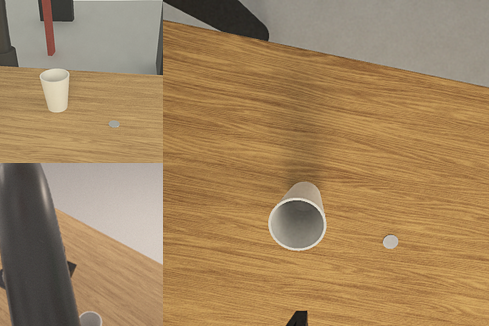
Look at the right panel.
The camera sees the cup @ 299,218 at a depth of 0.396 metres.
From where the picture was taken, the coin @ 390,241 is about 0.428 metres away.
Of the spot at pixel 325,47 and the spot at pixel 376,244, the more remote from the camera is the spot at pixel 325,47.
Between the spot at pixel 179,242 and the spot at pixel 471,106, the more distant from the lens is the spot at pixel 179,242.
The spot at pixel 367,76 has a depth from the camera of 0.369 metres.
